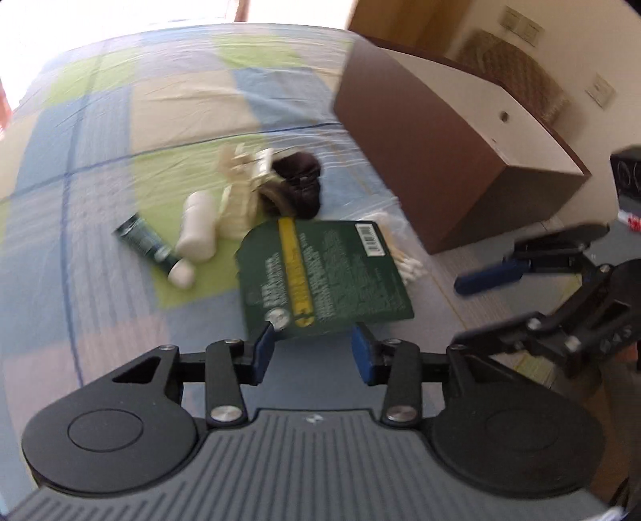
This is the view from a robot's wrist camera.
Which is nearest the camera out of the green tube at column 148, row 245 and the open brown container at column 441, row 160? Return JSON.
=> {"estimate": "green tube"}
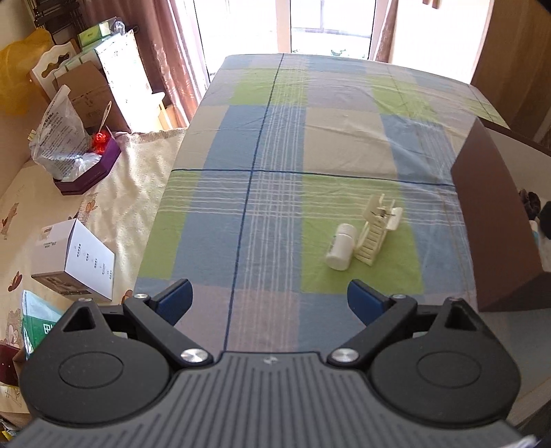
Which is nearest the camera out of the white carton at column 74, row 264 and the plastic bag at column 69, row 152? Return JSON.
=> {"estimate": "white carton"}
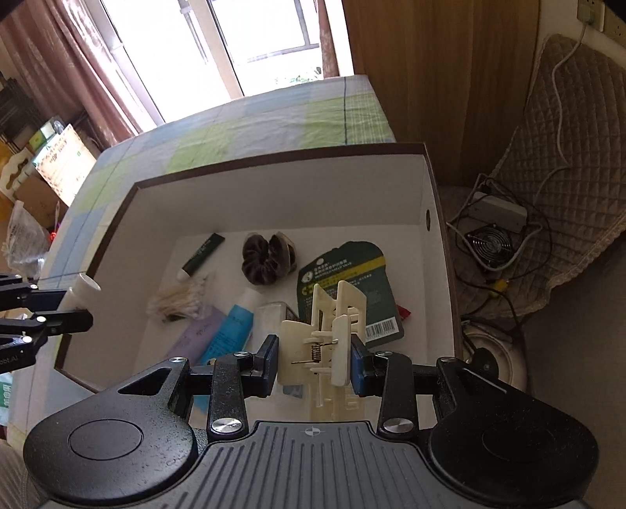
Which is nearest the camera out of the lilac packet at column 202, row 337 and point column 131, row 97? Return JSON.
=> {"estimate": "lilac packet at column 202, row 337"}
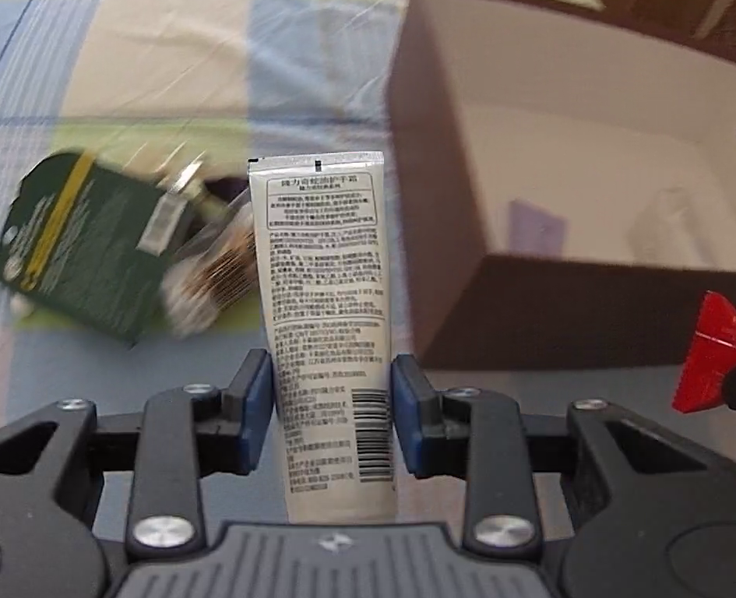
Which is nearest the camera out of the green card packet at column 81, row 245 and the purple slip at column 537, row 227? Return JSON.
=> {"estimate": "green card packet"}
